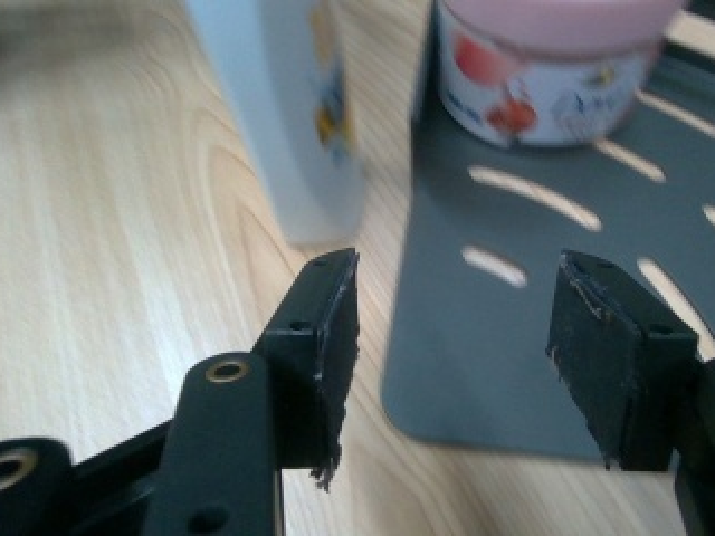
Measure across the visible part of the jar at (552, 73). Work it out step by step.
Actual size ≈ 7.9 cm
Opposite edges: (441, 73), (646, 73)
Apparent size = 646 − 441 = 205 px
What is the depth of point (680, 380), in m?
0.07
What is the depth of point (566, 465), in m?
0.15
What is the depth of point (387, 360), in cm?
16.4
